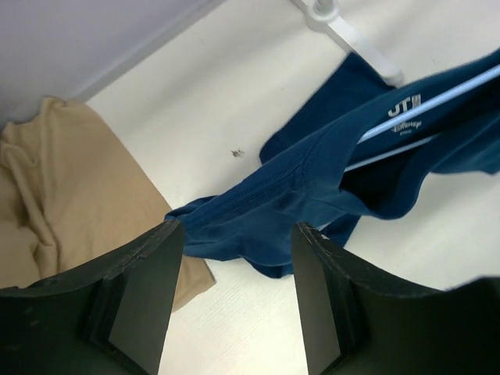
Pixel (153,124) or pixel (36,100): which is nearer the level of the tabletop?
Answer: Pixel (153,124)
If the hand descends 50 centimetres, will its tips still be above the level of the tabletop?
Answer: No
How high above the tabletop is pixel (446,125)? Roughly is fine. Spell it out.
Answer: Twenty-seven centimetres
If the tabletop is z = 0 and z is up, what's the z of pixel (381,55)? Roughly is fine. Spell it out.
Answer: Two centimetres
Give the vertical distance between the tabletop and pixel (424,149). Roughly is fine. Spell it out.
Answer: Twenty-five centimetres
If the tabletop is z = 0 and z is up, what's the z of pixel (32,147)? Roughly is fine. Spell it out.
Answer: Two centimetres
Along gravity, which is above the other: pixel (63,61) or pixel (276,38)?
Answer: Pixel (63,61)
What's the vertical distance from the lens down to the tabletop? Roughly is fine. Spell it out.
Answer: Forty-nine centimetres
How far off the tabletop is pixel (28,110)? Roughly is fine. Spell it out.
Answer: Three centimetres
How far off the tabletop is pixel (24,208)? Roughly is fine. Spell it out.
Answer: Three centimetres
